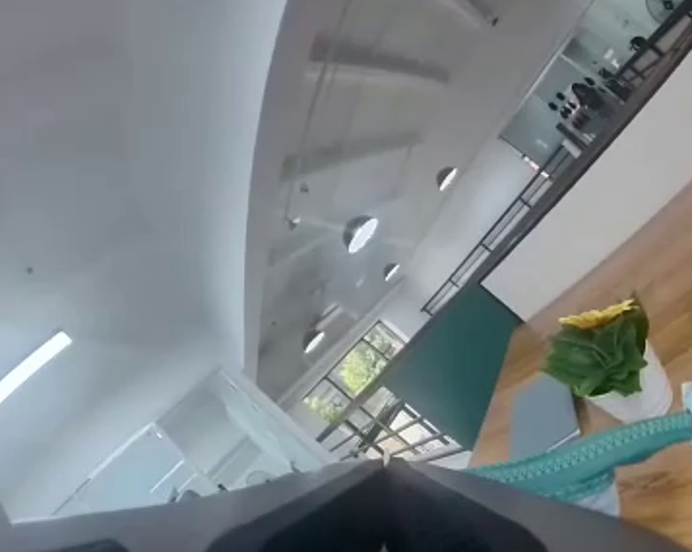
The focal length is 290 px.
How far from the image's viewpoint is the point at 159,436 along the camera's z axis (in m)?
2.614

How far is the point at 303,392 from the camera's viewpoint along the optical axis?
4.593 m

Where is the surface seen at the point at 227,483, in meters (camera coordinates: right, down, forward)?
(-1.493, 2.411, 2.926)

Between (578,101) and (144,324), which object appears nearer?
(144,324)

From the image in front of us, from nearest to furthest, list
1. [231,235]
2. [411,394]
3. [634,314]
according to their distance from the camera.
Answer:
[634,314] < [411,394] < [231,235]

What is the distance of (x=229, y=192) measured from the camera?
1.731m

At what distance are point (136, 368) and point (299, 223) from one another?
98.54 inches

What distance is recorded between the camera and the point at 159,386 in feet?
8.658

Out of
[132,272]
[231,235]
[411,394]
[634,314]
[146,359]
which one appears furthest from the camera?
[146,359]

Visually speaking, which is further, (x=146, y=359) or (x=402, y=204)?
(x=402, y=204)

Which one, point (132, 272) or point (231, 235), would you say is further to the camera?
point (132, 272)

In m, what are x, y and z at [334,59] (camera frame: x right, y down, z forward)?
(-0.177, -2.274, 2.777)

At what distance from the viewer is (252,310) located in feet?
8.137

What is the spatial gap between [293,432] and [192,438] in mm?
1504

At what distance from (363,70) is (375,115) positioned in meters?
0.683

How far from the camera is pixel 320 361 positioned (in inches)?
199.36

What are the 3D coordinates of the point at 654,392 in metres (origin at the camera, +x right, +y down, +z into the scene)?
(0.341, 0.122, 0.204)

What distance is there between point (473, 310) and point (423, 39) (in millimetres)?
4114

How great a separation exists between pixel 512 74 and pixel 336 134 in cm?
357.9

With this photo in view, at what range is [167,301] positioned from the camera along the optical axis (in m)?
2.936

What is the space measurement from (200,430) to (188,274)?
1.985 meters

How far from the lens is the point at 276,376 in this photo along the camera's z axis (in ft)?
14.877

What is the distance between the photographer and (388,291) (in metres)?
5.910
